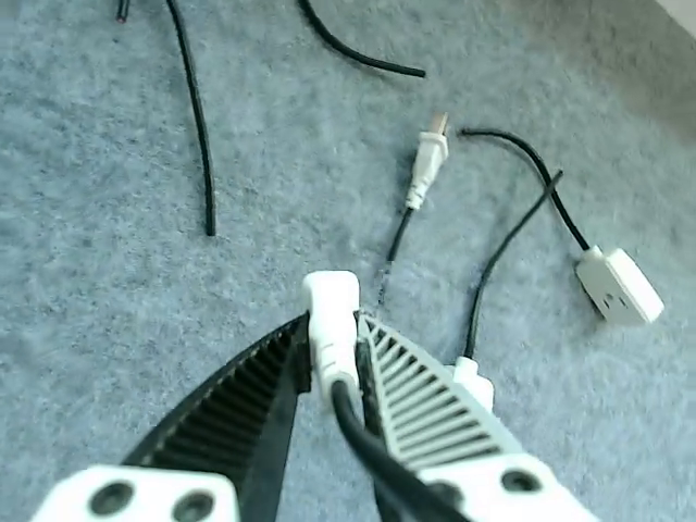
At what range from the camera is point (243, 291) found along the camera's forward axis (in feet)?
0.705

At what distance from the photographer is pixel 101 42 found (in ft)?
0.643

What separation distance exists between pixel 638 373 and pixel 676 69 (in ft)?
0.863

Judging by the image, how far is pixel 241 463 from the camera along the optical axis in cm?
8.2

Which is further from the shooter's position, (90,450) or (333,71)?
(333,71)

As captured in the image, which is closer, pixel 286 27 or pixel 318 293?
pixel 318 293

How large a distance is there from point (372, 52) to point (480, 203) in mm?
103

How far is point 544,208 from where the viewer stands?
1.023 feet

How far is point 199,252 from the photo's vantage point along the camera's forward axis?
20.7 cm

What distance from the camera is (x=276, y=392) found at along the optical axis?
102 millimetres

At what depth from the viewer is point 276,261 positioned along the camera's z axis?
0.733 feet

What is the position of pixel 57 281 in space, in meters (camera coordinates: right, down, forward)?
(-0.107, 0.007, 0.182)

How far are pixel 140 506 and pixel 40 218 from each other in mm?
149

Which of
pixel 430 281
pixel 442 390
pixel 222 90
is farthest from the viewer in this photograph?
pixel 430 281

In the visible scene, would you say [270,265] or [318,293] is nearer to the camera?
[318,293]

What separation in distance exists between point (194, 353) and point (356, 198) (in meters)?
0.107

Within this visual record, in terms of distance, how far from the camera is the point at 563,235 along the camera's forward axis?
12.53 inches

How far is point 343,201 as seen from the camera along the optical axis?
243mm

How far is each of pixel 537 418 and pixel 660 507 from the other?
141 millimetres

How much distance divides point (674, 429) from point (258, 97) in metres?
0.364

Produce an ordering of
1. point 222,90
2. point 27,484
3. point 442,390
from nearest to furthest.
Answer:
point 442,390 < point 27,484 < point 222,90

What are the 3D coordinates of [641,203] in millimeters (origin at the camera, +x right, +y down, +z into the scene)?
(216, -43, 363)

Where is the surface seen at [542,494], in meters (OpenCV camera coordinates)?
(0.028, 0.034, 0.072)
